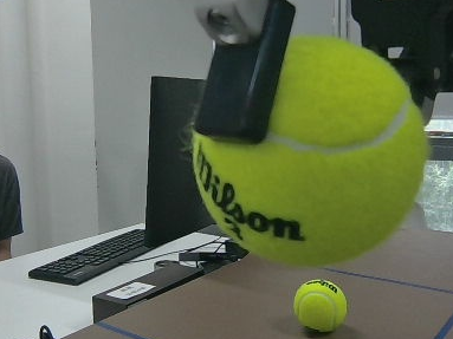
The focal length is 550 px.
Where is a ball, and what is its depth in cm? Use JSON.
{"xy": [310, 196], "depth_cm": 20.3}
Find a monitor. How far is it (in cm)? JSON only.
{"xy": [176, 212], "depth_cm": 108.0}
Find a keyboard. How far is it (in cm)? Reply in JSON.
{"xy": [86, 263], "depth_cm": 128.5}
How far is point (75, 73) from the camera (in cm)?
225.2
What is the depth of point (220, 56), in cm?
20.4
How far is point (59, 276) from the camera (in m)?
1.21
